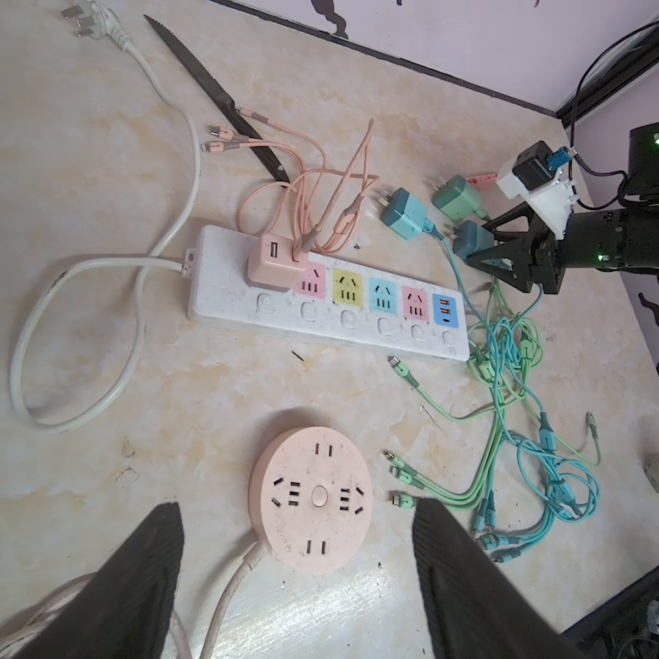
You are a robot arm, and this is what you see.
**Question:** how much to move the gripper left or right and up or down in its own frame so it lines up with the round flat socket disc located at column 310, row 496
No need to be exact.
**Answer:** Right: 1 centimetre, down: 16 centimetres.

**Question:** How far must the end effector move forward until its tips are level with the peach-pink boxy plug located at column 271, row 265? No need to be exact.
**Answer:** 21 centimetres.

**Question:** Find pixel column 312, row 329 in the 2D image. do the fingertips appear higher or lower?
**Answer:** The fingertips are lower in the 2D image.

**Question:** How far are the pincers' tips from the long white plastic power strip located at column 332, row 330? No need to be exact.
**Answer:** 25 centimetres.

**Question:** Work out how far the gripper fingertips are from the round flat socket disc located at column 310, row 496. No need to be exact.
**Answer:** 21 centimetres.

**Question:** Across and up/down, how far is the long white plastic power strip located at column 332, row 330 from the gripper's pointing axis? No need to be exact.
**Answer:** Right: 4 centimetres, down: 8 centimetres.

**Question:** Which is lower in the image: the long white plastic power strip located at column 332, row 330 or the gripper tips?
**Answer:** The gripper tips are lower in the image.

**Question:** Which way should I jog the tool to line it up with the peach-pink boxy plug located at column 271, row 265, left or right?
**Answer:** Left.

